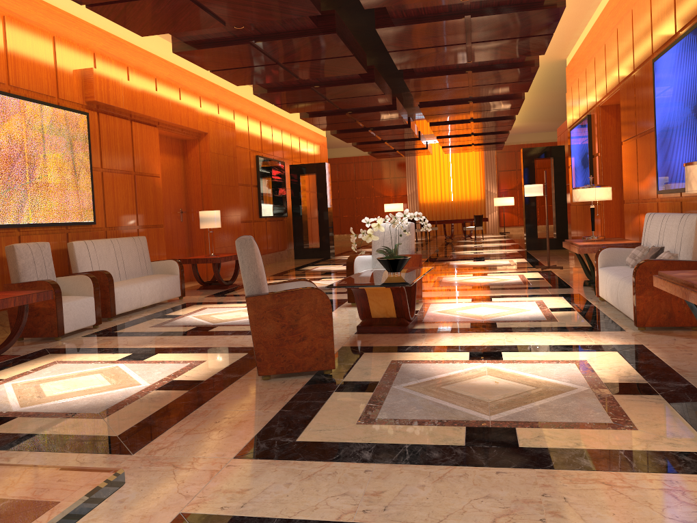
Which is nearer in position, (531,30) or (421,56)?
(531,30)

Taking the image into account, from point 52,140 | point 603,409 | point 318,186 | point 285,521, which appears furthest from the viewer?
point 318,186

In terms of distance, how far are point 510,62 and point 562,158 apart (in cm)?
557

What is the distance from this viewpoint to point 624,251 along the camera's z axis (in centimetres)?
650

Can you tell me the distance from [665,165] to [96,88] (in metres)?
6.87

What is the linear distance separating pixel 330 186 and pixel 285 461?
44.8 ft

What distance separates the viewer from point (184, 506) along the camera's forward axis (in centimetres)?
234

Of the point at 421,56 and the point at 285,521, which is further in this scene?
the point at 421,56

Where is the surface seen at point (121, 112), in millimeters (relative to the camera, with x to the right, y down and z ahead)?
(-3265, -2140, 8618)

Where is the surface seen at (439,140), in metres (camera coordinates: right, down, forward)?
(2.83, -3.78, 18.78)

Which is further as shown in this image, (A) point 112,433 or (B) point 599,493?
(A) point 112,433

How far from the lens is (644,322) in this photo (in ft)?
16.2

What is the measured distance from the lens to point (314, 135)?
1927 centimetres

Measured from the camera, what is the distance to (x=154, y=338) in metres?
5.82

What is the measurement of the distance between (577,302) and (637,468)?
4.39 metres

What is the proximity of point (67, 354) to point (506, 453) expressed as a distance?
4.06 metres

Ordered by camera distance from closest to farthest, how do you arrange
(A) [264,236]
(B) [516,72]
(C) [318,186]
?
(B) [516,72] → (A) [264,236] → (C) [318,186]

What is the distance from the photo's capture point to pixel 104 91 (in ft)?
26.2

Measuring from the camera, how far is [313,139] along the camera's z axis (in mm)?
19077

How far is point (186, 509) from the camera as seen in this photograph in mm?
2309

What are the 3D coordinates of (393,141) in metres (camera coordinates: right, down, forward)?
(1.39, -3.74, 18.67)

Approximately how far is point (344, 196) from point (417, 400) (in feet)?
79.4

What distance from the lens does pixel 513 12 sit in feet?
22.3
